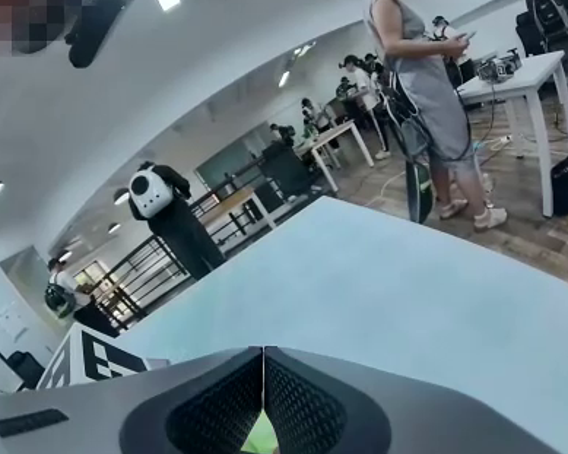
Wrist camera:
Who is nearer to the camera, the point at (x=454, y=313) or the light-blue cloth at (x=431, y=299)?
the point at (x=454, y=313)
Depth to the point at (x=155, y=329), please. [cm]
56.4cm
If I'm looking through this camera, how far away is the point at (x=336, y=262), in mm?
391mm
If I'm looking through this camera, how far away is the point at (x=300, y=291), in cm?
37.7cm
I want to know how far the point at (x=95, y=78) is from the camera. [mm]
2057mm
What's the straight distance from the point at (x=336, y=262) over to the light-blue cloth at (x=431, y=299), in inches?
7.4in
